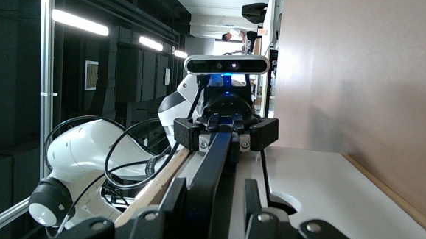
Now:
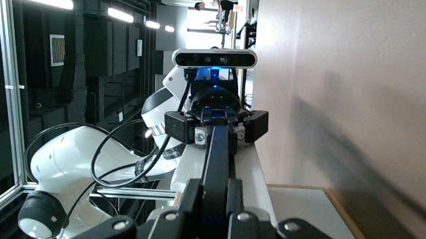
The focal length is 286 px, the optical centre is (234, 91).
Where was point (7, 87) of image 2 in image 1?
[42, 93]
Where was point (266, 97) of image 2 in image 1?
[287, 101]
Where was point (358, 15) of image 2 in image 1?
out of view
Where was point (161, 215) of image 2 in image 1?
on the gripper
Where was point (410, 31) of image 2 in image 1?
out of view
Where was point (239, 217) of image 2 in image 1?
on the gripper
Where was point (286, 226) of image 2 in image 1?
on the gripper
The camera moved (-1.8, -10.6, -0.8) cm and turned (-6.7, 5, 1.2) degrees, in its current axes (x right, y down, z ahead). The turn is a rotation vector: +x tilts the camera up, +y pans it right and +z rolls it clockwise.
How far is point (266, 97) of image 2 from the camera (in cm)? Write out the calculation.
Match in image 1: (287, 101)
Lens distortion: small
Corrected for the turn = (287, 101) rotated by (6.7, -5, -1.2) degrees = (261, 67)
Shift in y = 67 - 97 = -30 px
Pixels from centre = 67 - 91 = -24 px
Depth = (focal length * move down - pixels from centre * move ahead) / shift = (286 * (-10.6) - (-24) * (-0.8)) / (-30) = (-3031.6 - 19.2) / (-30) = -3050.8 / (-30) = 101.7 cm
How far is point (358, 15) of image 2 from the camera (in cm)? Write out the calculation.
Match in image 1: out of view, so can't triangulate
Estimated depth: about 34.8 cm
